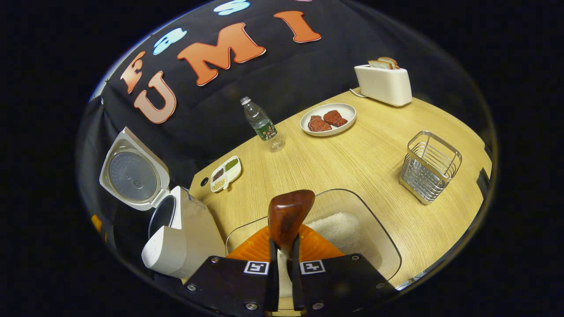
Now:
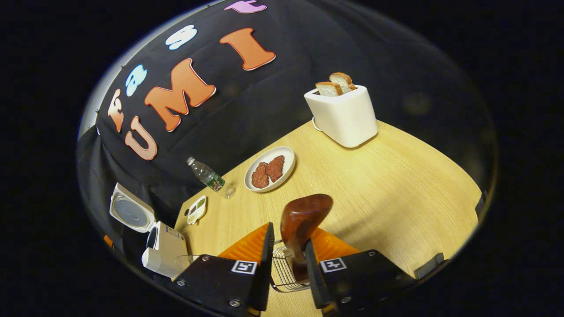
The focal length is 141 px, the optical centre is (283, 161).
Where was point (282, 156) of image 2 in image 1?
[336, 111]
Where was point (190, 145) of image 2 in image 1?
[221, 101]
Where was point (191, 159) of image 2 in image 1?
[246, 99]
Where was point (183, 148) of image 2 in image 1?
[211, 105]
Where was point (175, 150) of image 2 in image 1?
[199, 108]
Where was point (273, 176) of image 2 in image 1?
[336, 123]
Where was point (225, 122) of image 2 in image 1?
[267, 82]
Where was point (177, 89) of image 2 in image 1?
[223, 45]
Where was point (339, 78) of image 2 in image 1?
[389, 60]
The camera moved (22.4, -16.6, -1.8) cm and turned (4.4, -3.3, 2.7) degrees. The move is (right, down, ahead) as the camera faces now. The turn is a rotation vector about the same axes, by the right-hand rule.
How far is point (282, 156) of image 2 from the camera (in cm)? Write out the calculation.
In image 1: (336, 111)
Lens distortion: too large to triangulate
Depth: about 49.8 cm
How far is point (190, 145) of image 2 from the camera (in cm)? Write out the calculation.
In image 1: (221, 101)
Lens distortion: too large to triangulate
Depth: about 64.6 cm
